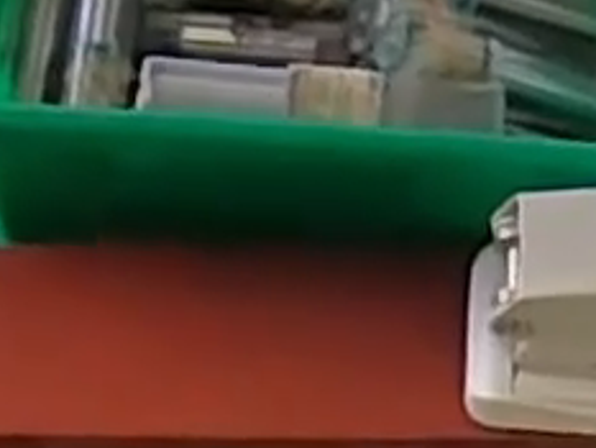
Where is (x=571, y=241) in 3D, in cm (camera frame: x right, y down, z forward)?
(4.7, 0.3, 28.5)

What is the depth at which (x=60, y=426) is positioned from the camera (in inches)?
13.14

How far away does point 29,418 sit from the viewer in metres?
0.334

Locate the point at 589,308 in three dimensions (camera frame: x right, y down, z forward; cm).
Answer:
(5.0, 1.5, 28.3)

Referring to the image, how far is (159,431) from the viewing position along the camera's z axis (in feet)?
1.091

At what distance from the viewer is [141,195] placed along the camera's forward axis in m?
0.335

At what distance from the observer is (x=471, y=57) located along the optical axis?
0.323m

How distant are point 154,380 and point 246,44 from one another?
0.071 metres

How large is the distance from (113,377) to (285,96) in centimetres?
6.9

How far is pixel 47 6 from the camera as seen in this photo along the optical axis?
0.341 meters

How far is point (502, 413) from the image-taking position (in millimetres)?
302

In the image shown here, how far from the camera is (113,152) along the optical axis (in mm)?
325

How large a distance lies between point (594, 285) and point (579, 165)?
0.116 feet

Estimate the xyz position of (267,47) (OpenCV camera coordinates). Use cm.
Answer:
(-0.6, -3.6, 34.2)

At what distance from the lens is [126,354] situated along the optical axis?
0.346 meters
